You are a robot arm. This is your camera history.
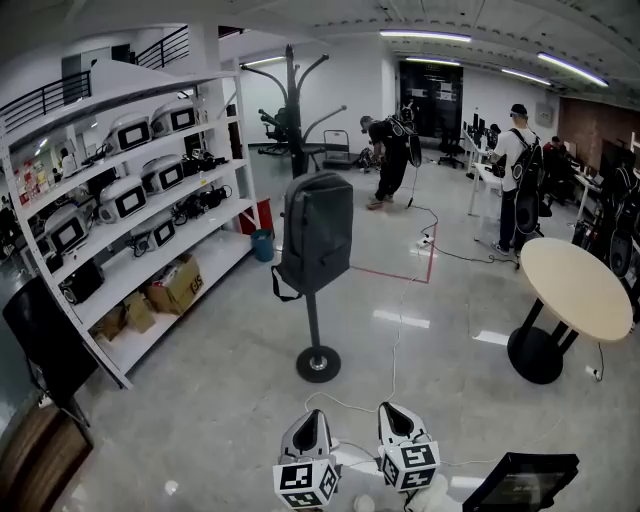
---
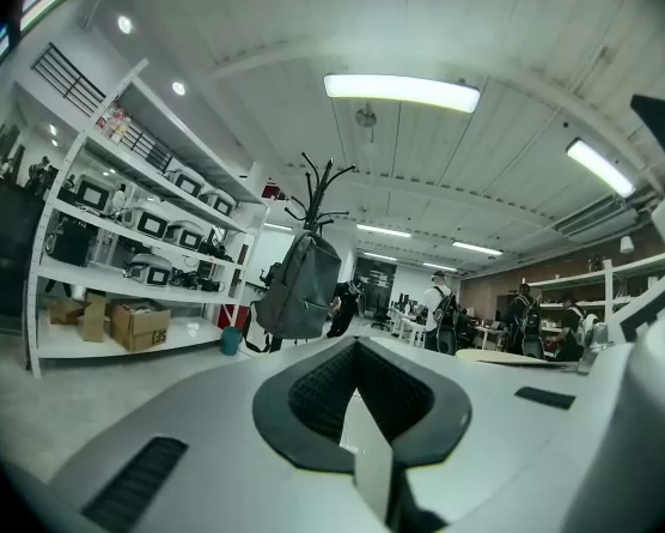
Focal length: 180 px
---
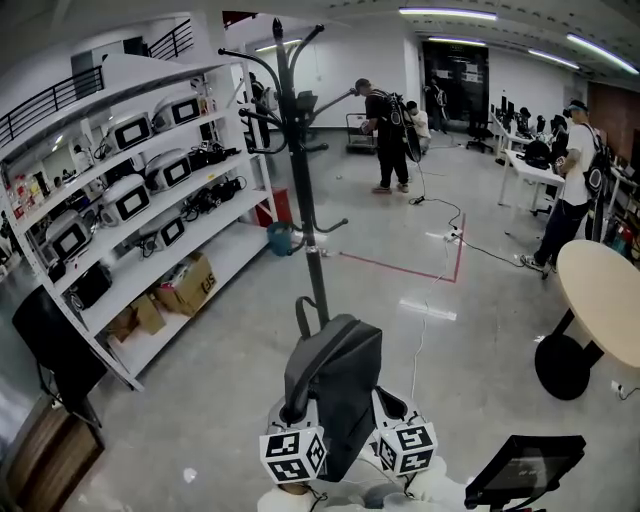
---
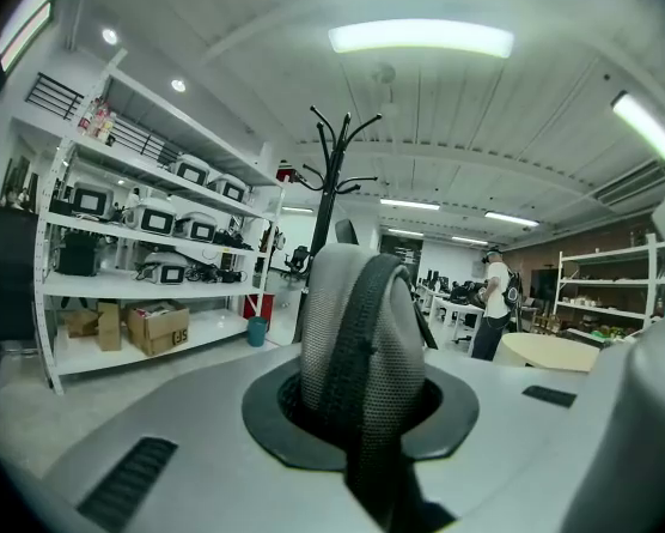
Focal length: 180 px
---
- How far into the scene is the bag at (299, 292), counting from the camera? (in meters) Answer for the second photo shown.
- about 0.63 m
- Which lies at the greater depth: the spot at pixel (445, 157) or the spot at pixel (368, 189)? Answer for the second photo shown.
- the spot at pixel (368, 189)
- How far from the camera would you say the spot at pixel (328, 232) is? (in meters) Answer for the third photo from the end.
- about 5.16 m
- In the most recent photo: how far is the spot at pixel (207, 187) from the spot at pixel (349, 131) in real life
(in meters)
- about 1.92 m
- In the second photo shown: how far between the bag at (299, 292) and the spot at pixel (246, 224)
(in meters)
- about 2.22 m
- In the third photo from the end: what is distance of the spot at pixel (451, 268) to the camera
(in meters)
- about 4.68 m
